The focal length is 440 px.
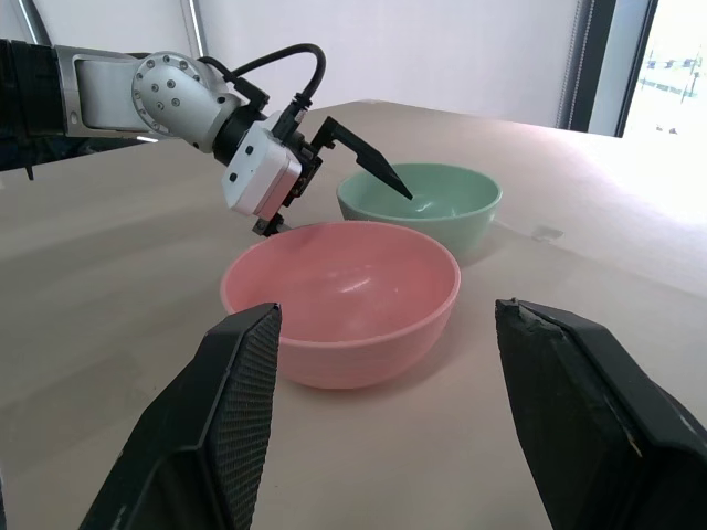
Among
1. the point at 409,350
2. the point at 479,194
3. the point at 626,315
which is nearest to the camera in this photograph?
the point at 409,350

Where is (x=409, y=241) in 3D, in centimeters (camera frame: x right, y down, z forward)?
(4.2, -1.9, 30.0)

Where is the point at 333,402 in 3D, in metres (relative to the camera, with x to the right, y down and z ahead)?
(-0.008, 0.070, 0.228)

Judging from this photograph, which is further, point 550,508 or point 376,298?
point 376,298

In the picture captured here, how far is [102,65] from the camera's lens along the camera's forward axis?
28.2 centimetres

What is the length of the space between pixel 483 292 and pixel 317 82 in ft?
0.619

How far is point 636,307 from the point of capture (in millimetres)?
288

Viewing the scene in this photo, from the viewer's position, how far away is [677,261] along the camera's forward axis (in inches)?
13.23

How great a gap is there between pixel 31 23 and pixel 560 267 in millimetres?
1153

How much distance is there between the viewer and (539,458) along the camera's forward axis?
0.079 metres

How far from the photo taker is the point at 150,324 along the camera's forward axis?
299mm

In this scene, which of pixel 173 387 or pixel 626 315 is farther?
pixel 626 315

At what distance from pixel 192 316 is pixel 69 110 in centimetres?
15.8

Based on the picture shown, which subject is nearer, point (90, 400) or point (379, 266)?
point (90, 400)

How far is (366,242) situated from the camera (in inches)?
12.21

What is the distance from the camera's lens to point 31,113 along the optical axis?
273mm

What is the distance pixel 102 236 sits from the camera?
0.422 m

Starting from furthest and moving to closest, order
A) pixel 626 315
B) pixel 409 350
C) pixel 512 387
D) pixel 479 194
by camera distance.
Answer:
pixel 479 194 → pixel 626 315 → pixel 409 350 → pixel 512 387

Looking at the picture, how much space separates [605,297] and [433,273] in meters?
0.125

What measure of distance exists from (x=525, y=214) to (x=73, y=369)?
0.391 metres

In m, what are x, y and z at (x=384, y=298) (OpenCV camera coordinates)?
(0.025, 0.021, 0.301)

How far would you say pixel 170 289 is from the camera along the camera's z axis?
0.335 metres

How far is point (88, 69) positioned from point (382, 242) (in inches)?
8.86
